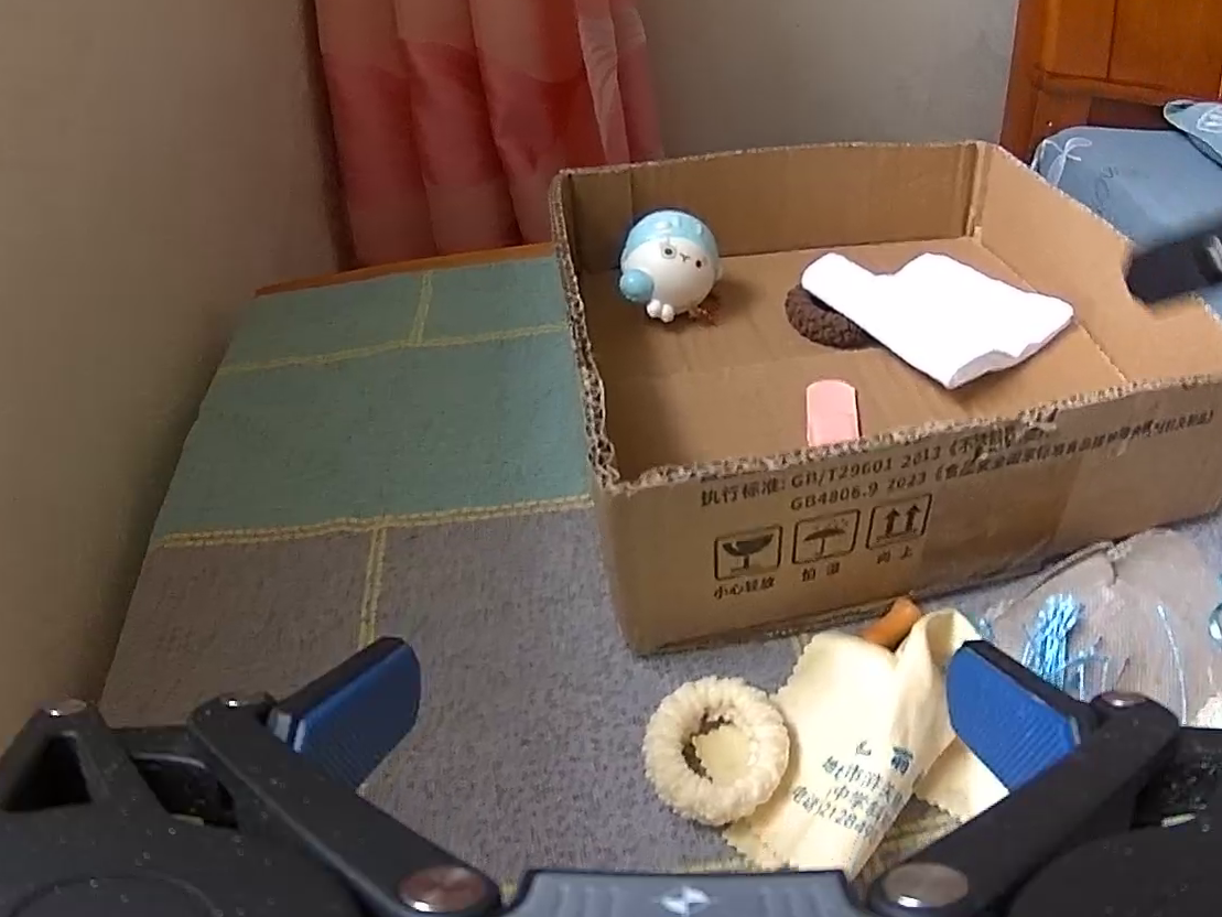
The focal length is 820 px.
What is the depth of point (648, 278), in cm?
36.8
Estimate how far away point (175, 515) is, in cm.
31.0
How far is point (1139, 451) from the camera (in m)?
0.252
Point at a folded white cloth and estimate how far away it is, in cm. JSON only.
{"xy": [948, 320], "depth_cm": 34.9}
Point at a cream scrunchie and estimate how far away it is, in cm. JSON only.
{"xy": [716, 750], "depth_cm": 23.2}
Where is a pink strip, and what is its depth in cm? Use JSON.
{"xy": [832, 413], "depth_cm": 32.5}
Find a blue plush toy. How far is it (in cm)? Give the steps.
Location: (669, 265)
Edge pixels: (651, 318), (687, 211)
Size in pixels = √((687 - 651)² + (318 - 211)²) = 113 px
True size ≈ 5.4 cm
Distance from the camera = focal length × true size / size in pixels = 820 × 5.4 / 113 = 39.2 cm
